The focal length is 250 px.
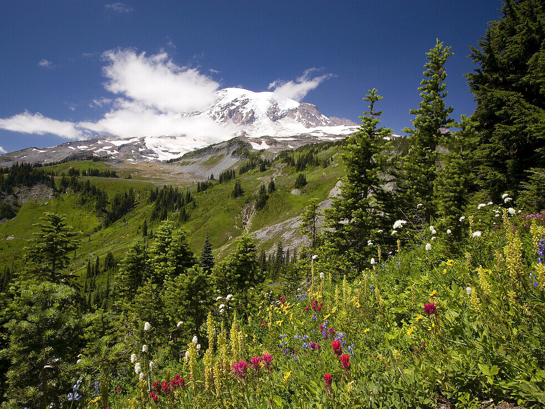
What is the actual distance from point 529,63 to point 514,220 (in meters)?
11.8

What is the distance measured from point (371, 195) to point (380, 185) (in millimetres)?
920

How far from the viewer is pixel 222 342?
3.43 metres

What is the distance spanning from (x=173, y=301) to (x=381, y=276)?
36.3 ft

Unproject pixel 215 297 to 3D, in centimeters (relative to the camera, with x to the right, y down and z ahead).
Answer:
(-314, 510, 1399)

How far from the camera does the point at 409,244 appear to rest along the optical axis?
894cm

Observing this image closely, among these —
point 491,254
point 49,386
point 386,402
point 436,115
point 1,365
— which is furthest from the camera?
point 436,115

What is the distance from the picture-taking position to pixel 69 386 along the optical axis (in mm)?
6343

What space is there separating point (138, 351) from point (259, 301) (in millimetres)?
6663

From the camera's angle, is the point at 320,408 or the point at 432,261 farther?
the point at 432,261

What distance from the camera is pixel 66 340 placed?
654cm

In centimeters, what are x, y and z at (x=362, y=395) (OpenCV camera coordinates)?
(103, 218, 290)

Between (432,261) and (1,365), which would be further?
(1,365)

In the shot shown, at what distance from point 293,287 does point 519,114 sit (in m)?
15.6

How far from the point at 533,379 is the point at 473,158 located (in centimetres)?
1712

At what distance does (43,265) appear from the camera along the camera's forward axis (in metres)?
20.9

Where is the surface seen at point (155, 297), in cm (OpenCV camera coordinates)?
(-572, 456, 1252)

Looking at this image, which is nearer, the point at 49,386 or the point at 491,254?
the point at 491,254

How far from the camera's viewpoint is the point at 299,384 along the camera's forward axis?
371 centimetres

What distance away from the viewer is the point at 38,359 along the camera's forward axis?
19.7 feet

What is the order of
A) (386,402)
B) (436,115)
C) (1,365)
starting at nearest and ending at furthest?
(386,402) → (1,365) → (436,115)

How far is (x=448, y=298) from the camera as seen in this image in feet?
13.1

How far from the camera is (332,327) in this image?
15.9 feet
